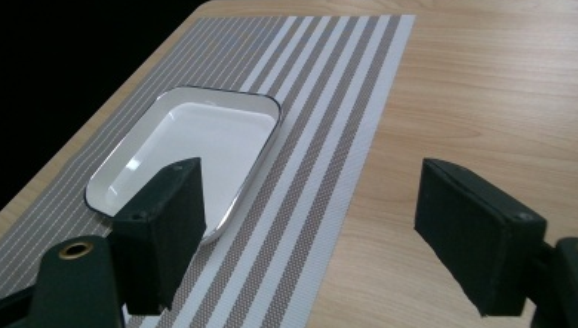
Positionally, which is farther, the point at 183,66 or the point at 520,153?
the point at 183,66

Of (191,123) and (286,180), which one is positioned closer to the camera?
(286,180)

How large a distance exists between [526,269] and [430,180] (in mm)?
31

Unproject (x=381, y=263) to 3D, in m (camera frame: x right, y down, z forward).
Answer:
(0.057, 0.061, 0.201)

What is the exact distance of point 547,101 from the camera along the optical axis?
23.7cm

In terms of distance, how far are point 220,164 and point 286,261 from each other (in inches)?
4.35

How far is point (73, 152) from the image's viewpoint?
1.144 feet

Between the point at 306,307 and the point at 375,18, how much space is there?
0.302 metres

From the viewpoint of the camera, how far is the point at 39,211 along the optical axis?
30.7 centimetres

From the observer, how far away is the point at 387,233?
0.211 m

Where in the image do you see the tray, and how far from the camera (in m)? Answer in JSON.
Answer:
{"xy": [193, 140], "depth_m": 0.310}

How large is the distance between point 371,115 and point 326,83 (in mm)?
61

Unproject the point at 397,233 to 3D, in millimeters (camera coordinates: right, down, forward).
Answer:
(70, 45, 209)

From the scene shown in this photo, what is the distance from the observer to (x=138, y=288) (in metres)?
0.068

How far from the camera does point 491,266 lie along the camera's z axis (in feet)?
0.226

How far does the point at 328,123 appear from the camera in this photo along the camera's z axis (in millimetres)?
278

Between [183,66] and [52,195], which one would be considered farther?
[183,66]

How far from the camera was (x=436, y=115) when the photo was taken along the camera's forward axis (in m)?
0.255
